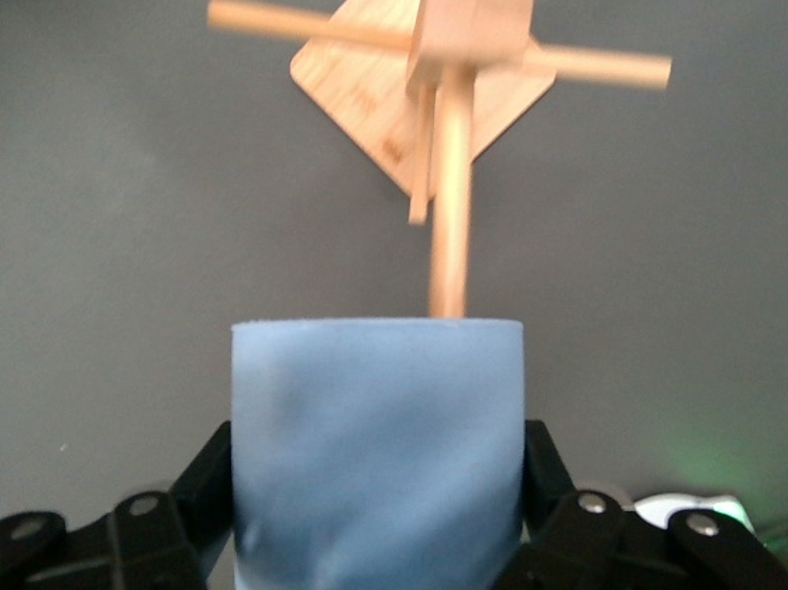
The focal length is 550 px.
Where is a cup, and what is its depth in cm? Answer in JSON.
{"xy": [378, 456], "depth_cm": 11.7}
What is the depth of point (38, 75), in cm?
45.0
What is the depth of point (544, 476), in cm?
12.3
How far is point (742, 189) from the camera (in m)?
0.486
